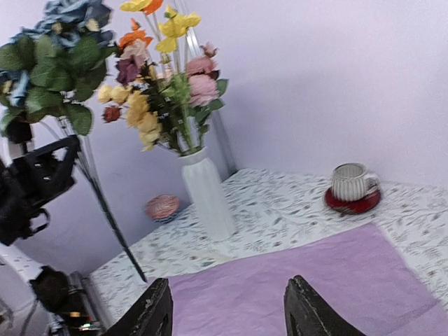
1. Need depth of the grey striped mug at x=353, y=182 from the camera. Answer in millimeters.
511 mm
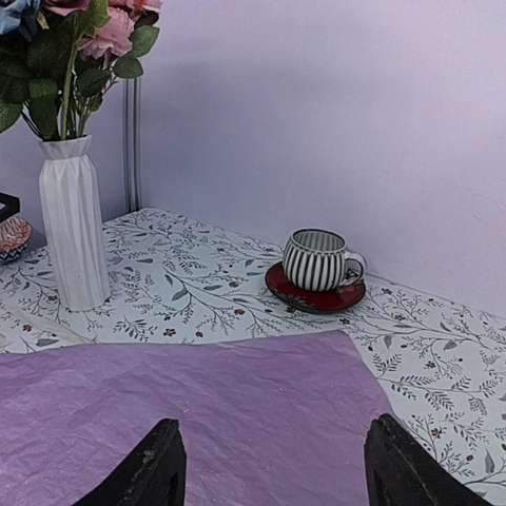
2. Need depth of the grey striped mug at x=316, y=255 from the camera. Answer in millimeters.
508 mm
